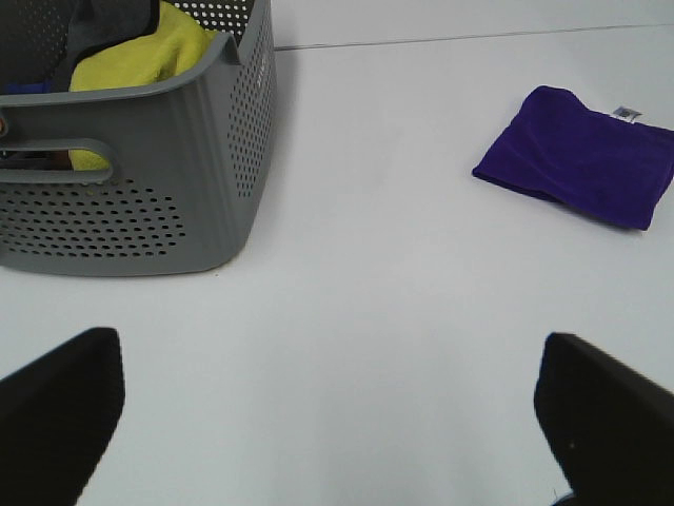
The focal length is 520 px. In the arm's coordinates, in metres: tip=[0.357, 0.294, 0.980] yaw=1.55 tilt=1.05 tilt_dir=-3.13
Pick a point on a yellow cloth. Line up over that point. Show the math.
Yellow cloth: pixel (147, 54)
Spot straight below the gripper: below the image
Offset right in the image ~ -0.157 m
Offset up in the image ~ 0.336 m
Image right, in the arm's axes = (cos(yaw), sin(yaw)) = (cos(1.55), sin(1.55)) = (0.021, 1.000)
Image up, in the arm's axes = (-sin(yaw), cos(yaw)) = (-1.000, 0.021)
Move = offset right * image right + offset up * image up = -0.157 * (0.021, 1.000) + 0.336 * (-1.000, 0.021) = (-0.339, -0.150) m
Goal = tip + move = (0.357, 0.294) + (-0.339, -0.150) = (0.018, 0.144) m
Distance to move = sqrt((-0.339)**2 + (-0.150)**2) = 0.371 m
Lined up before the move (within 0.02 m)? 0.371 >= 0.02, so no
